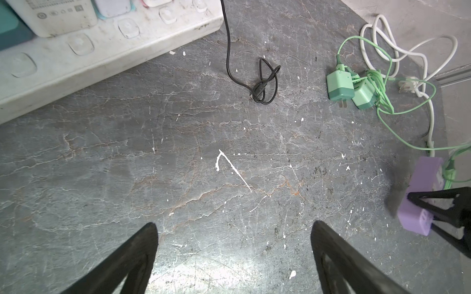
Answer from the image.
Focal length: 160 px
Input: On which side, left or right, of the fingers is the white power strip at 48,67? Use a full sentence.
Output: For alignment with the white power strip at 48,67, the direction of travel is left.
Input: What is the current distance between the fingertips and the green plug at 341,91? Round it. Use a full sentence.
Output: The gap between the jaw tips and the green plug at 341,91 is about 30 cm.
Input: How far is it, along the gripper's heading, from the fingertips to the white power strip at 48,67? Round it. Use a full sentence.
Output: The approach-axis offset between the TCP and the white power strip at 48,67 is 8 cm.
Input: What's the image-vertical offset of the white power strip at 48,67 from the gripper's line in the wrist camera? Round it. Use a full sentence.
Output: Seen from the wrist camera, the white power strip at 48,67 sits off the gripper axis vertically, at 8 cm up.
